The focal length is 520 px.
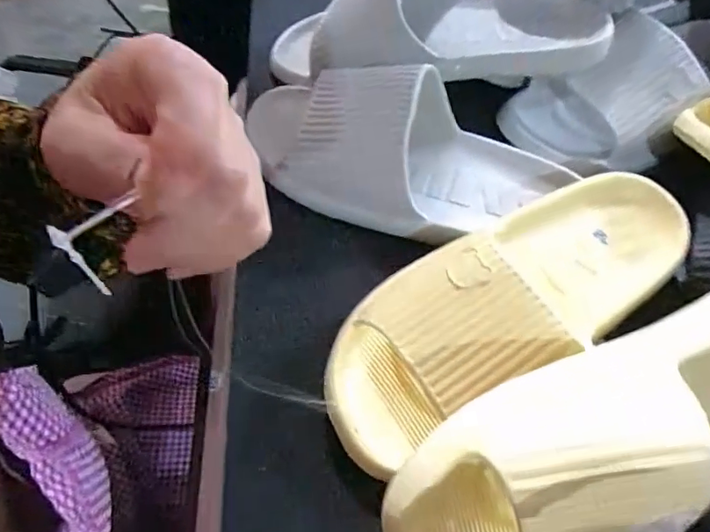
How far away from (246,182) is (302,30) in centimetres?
35.1

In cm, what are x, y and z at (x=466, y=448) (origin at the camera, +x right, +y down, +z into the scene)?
(4.5, 7.4, 21.0)

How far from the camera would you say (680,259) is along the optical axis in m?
0.331

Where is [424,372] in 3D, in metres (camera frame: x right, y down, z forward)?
(0.037, 0.056, 0.275)

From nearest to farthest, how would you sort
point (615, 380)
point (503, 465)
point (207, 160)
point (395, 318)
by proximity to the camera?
point (207, 160)
point (503, 465)
point (615, 380)
point (395, 318)

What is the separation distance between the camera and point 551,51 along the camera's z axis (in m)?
0.396

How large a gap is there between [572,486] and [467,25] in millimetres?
375

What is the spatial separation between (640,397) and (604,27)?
11.79 inches

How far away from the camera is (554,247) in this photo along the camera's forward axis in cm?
33.2

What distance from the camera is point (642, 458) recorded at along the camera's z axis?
0.197m

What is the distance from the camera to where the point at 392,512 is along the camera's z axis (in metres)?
0.211

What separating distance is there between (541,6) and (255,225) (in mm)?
356

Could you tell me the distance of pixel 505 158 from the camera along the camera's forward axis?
392mm

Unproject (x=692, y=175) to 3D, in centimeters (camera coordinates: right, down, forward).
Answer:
(25.2, -6.8, 38.8)

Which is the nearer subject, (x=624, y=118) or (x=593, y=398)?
(x=593, y=398)

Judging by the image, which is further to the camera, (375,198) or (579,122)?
(579,122)

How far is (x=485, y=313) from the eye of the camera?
27.1 centimetres

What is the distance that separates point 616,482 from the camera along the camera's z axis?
7.87 inches

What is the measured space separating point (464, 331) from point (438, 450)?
77mm

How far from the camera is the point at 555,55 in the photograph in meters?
0.401

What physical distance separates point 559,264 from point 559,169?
0.093 metres

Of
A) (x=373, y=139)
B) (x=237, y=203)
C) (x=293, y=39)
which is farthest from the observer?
(x=293, y=39)

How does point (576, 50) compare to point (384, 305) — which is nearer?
point (384, 305)
